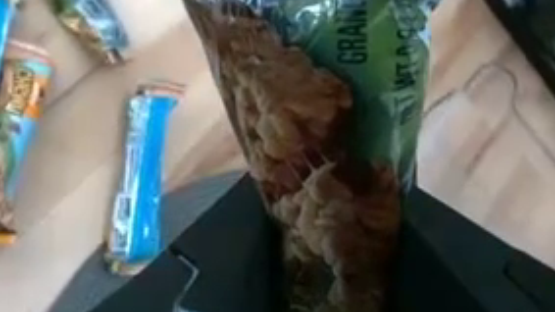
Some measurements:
1. If I'm looking through this camera, how far away is the green oatmeal-raisin bar @ x=308, y=99?
a. 7.6 centimetres
b. 11.2 centimetres
a
2. what depth is point x=204, y=246 at
a. 7.7 centimetres
b. 12.4 centimetres
a
3. Range to point x=373, y=226?
a. 16.1 centimetres
b. 8.4 centimetres
b
4. Need depth of point x=499, y=122 from the camera.
a. 61.7 centimetres
b. 37.5 centimetres
c. 22.8 centimetres
d. 101.4 centimetres
a
